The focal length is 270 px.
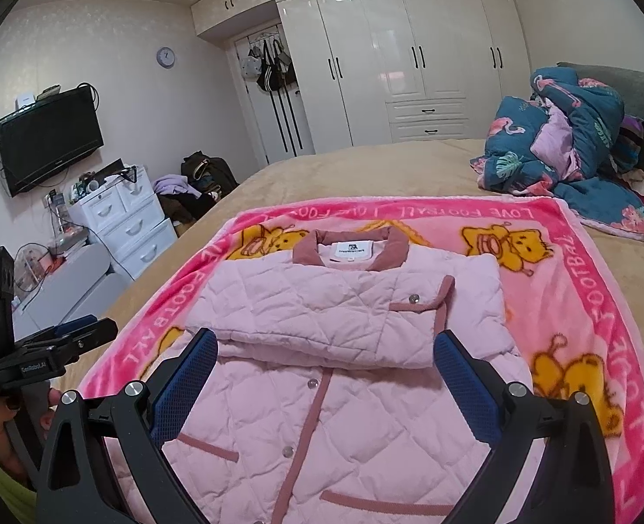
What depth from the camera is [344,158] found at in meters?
1.447

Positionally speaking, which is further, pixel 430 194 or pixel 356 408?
pixel 430 194

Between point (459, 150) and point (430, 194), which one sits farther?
point (459, 150)

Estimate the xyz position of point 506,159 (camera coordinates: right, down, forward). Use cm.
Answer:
(58.7, -32.5, 66.1)

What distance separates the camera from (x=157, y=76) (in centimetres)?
166.1

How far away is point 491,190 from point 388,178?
0.420 meters

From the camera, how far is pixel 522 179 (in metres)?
0.645

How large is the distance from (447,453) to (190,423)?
314mm

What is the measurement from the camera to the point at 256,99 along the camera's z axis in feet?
9.643

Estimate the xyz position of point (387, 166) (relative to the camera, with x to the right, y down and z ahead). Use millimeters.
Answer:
(300, -439, 1156)

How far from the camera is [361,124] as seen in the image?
236.8 cm

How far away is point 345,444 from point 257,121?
3.654m

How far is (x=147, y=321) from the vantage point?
53.0cm

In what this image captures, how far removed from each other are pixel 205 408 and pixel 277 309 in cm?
18.0

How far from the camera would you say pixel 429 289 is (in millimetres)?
332

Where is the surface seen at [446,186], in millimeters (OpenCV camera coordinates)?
(433, -260, 839)

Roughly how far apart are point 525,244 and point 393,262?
0.310 metres

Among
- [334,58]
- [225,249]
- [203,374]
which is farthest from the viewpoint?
[334,58]

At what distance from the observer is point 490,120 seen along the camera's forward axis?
1.979 meters

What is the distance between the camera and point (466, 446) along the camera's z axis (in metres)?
0.195

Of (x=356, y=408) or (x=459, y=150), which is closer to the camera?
(x=356, y=408)

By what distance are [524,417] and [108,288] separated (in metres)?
1.610

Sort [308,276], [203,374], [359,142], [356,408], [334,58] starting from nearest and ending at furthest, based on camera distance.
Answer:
[203,374], [356,408], [308,276], [334,58], [359,142]
